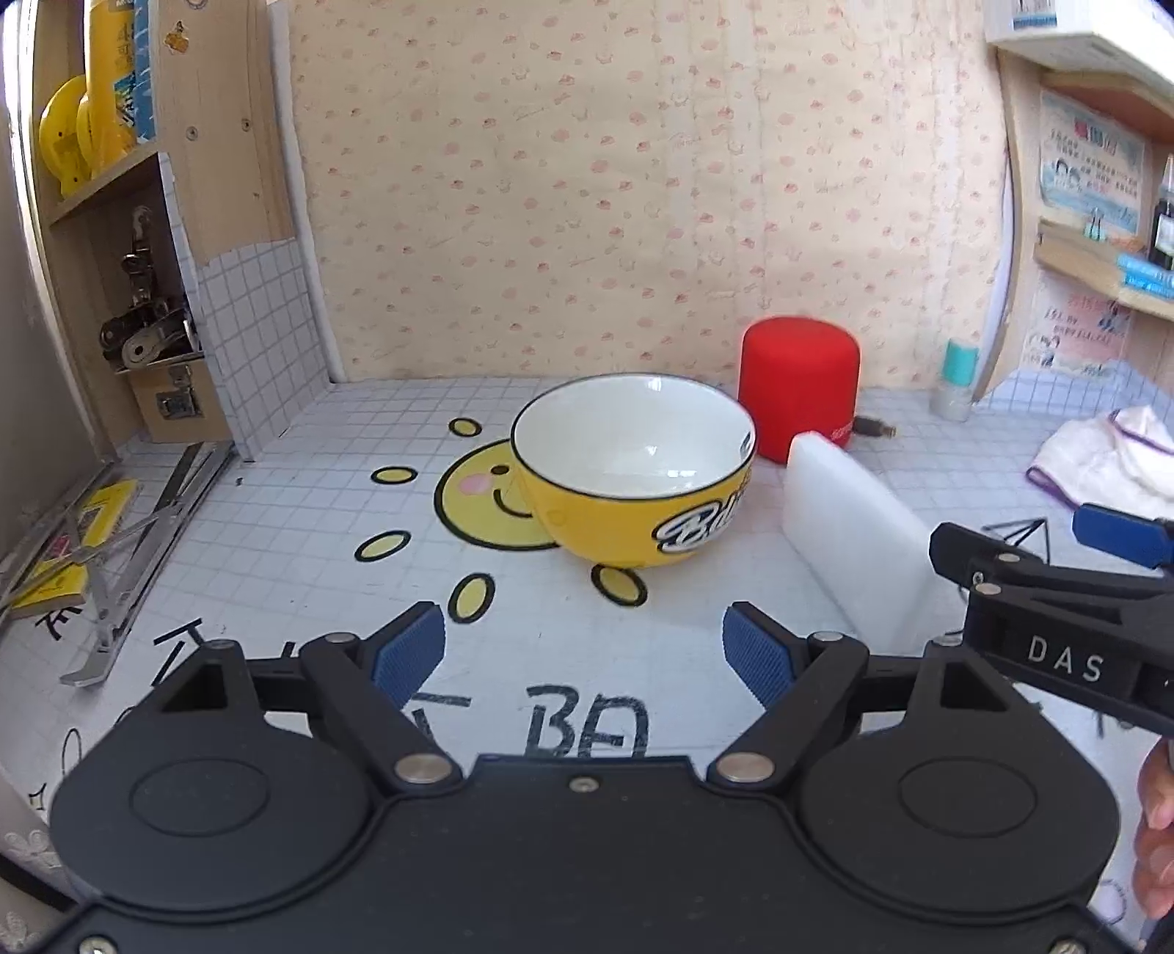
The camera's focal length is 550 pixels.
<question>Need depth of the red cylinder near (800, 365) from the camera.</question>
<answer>~285mm</answer>
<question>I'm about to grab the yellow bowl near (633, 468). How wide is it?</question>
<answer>~93mm</answer>
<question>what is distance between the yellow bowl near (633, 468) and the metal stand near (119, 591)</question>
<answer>~316mm</answer>
